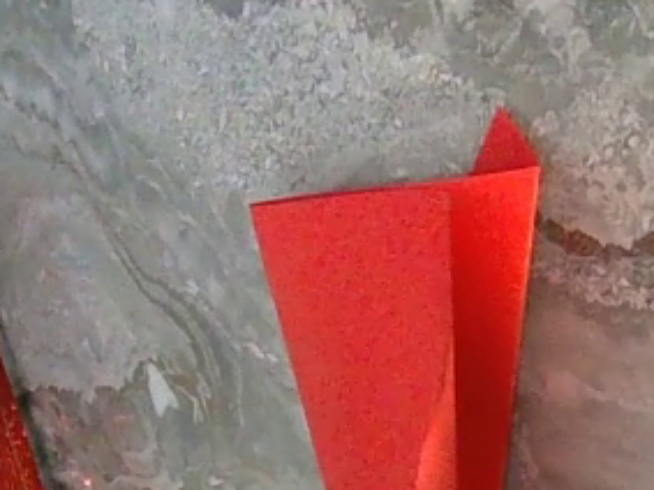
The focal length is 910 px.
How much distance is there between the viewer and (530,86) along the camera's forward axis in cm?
13.6

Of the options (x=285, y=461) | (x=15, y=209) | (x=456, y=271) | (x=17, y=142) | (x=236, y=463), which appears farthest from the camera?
(x=15, y=209)

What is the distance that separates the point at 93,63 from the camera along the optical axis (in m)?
0.282

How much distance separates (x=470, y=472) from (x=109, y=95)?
6.68 inches

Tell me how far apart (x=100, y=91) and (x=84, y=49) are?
14 mm

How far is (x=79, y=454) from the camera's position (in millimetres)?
404

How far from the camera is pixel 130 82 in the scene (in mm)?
263

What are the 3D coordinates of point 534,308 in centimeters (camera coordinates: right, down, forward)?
(3.4, 1.0, 14.5)

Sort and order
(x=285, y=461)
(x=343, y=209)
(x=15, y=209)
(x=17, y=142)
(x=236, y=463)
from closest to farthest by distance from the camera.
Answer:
(x=343, y=209)
(x=285, y=461)
(x=236, y=463)
(x=17, y=142)
(x=15, y=209)

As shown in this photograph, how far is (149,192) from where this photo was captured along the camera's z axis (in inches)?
10.65

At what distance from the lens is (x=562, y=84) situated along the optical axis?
131mm

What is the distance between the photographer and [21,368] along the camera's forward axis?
0.451 metres

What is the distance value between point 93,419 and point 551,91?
0.943 feet

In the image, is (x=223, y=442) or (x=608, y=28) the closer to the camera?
(x=608, y=28)

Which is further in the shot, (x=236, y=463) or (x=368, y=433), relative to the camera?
(x=236, y=463)

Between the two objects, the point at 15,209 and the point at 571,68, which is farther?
the point at 15,209

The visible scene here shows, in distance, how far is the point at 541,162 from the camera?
0.137m

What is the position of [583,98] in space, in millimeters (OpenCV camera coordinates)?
(37, -21, 128)

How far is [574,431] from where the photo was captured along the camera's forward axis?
0.144 metres

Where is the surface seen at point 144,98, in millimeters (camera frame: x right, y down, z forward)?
(-48, -39, 258)

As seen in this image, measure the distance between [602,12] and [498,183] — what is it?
0.031 m

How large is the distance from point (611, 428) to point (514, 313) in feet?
0.080

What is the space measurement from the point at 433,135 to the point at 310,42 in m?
0.039
